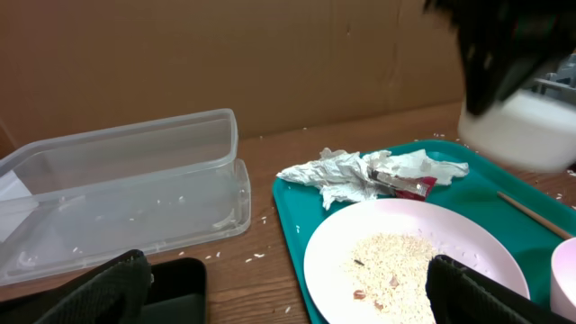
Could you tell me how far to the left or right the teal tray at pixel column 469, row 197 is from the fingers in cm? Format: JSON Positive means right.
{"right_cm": 22.7}
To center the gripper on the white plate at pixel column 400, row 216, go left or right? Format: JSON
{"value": "right"}
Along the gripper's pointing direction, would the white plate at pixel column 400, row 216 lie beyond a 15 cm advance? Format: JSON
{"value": true}
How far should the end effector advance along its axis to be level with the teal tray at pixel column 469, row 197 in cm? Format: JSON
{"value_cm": 23.9}
